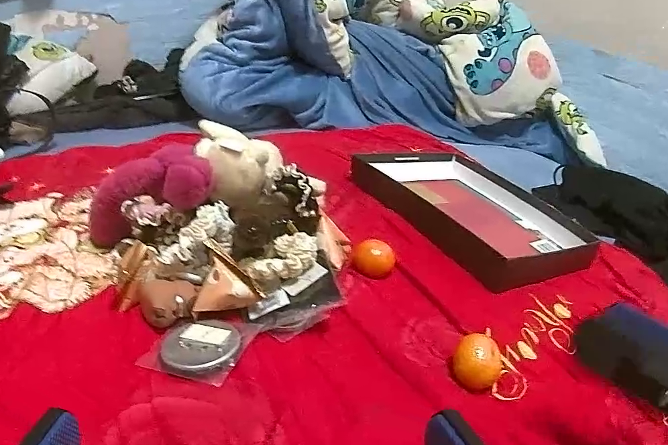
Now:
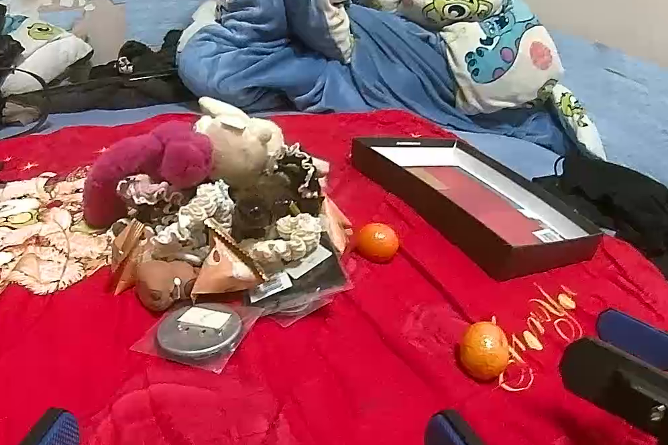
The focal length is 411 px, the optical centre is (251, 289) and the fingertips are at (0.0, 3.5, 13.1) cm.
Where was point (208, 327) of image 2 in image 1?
[209, 343]
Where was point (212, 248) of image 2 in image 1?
[212, 268]
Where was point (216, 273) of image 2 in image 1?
[216, 291]
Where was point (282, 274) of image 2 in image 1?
[279, 291]
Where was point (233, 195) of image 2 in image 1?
[232, 215]
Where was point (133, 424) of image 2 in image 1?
[137, 434]
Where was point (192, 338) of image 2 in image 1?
[194, 353]
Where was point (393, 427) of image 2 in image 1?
[388, 436]
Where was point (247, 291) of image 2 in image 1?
[246, 308]
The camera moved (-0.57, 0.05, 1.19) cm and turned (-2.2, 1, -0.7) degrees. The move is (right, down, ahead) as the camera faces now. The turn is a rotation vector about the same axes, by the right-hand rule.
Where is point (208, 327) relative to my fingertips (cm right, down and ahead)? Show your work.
Match in image 1: (209, 343)
Lens distortion: small
With the camera's turn undone = (209, 343) rotated by (2.2, -1, 0.7) degrees = (201, 327)
Shift in x = 201 − 208 = -7 px, too small to triangulate
Depth by eye ≈ 25.7 cm
Right of the camera = (x − centre x) × depth / focal length = (208 − 251) × 25.7 / 411 = -2.7 cm
Down from the camera = (y − centre y) × depth / focal length = (327 − 289) × 25.7 / 411 = 2.4 cm
Offset = (right, down, depth) − fingertips = (-2.7, 2.4, 25.7) − (0.0, 3.5, 13.1) = (-2.7, -1.1, 12.6) cm
Is that point where the fingertips would close? no
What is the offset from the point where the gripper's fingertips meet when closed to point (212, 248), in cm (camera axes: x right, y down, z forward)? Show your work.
Match in image 1: (212, 268)
Lens distortion: small
With the camera's turn undone = (212, 268) rotated by (2.2, -1, 0.7) degrees = (205, 252)
Shift in x = 205 − 212 = -7 px, too small to triangulate
Depth by eye ≈ 27.6 cm
Right of the camera = (x − centre x) × depth / focal length = (212 − 251) × 27.6 / 411 = -2.6 cm
Down from the camera = (y − centre y) × depth / focal length = (248 − 289) × 27.6 / 411 = -2.8 cm
Offset = (right, down, depth) − fingertips = (-2.6, -2.8, 27.6) − (0.0, 3.5, 13.1) = (-2.6, -6.3, 14.5) cm
Is that point where the fingertips would close? no
